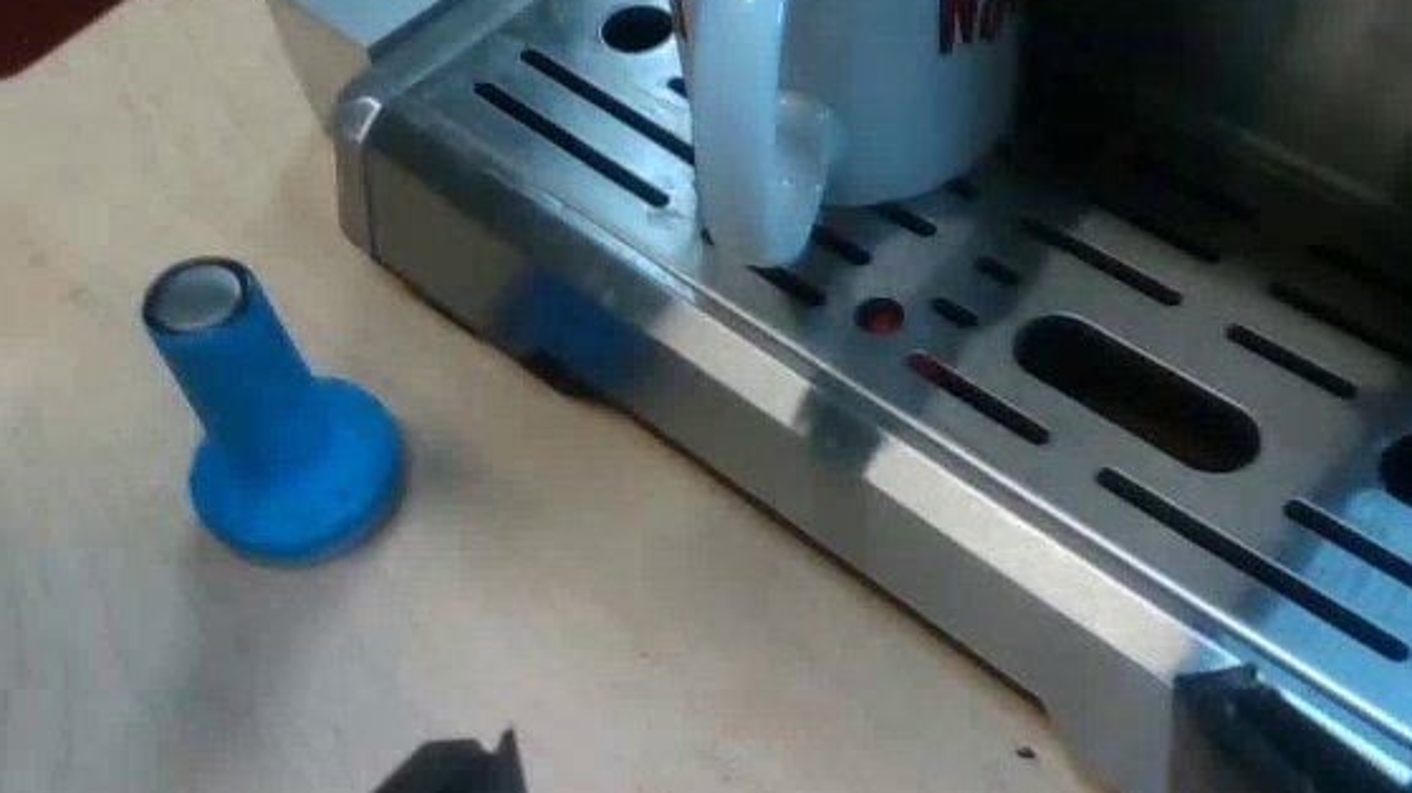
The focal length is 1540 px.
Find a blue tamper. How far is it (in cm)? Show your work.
Pixel: (271, 435)
Edges: (142, 313), (367, 538)
Span in the image = sqrt((367 - 142)**2 + (538 - 313)**2) = 318 px
True span ~ 7.4 cm
Distance = focal length * true span / span in the image = 1540 * 7.4 / 318 = 35.8 cm
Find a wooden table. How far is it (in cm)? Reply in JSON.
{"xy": [746, 726], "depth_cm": 34.1}
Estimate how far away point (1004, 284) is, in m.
0.336
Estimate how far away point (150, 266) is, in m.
0.437
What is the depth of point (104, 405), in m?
0.408
